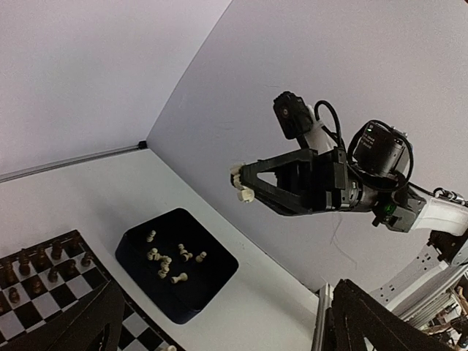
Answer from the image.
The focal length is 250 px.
tip-to-black-and-grey chessboard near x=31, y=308 offset	Left: 0.26 metres, down: 0.17 metres, forward: 0.06 metres
